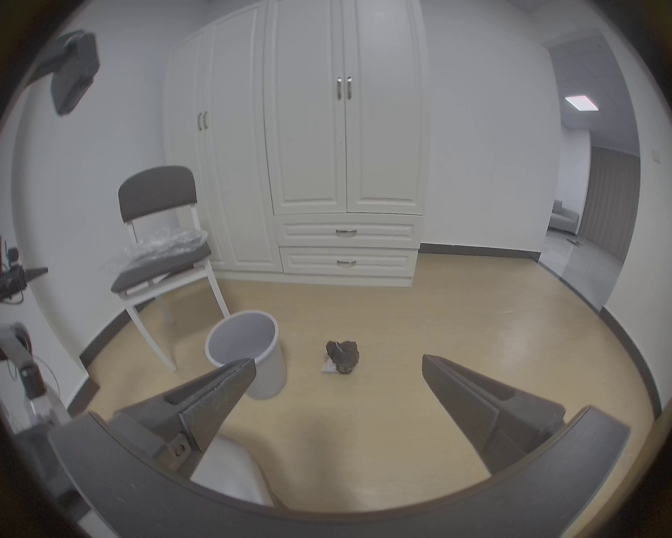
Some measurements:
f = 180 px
Farther one, the point at 262,329 or the point at 244,276?
The point at 244,276.
Let me know the depth of the point at 242,287. In inches, please.
About 44.7 inches.
From where this photo was taken, how far away is the point at 321,349 (inches)?
About 28.0 inches.
Tell me the distance from the viewpoint to the point at 480,322. In inches, please.
About 30.0 inches.
Depth estimate for the point at 458,286, please. In inches, please.
About 41.1 inches.
